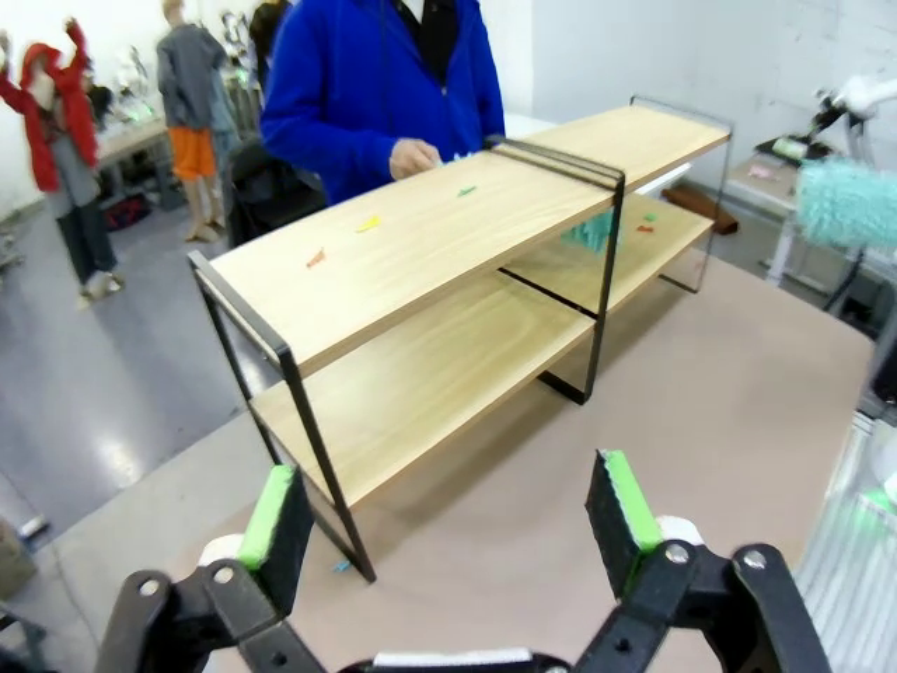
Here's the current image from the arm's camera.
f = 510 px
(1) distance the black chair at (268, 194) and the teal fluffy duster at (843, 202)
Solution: It's about 181.7cm.
